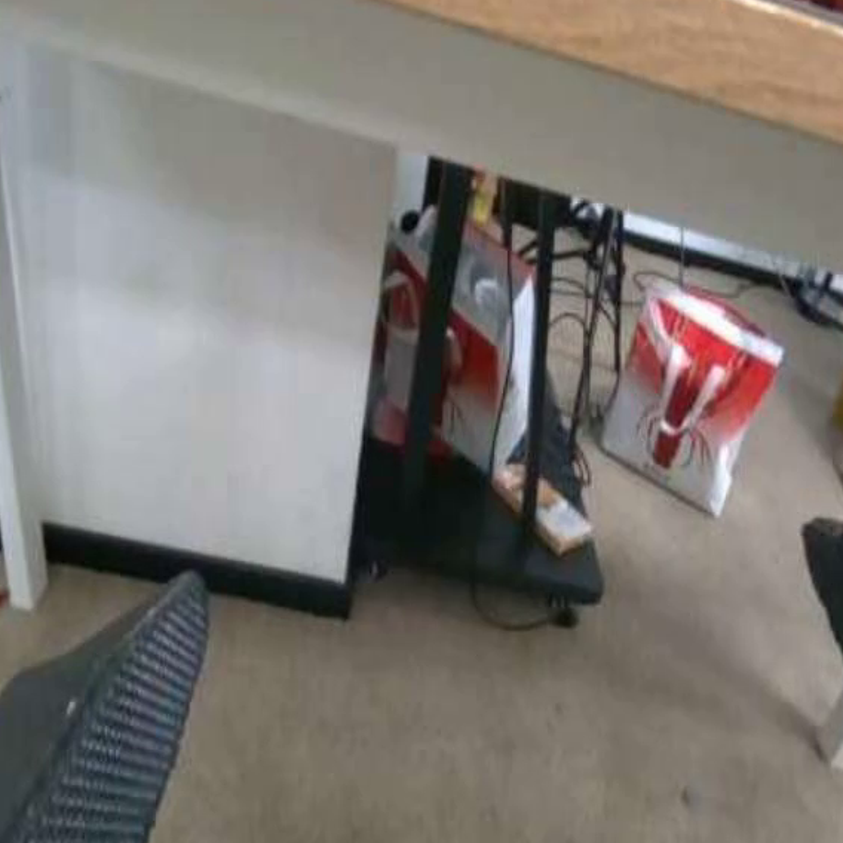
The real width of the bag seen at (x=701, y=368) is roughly 274 mm.
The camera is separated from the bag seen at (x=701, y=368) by 1491 mm.
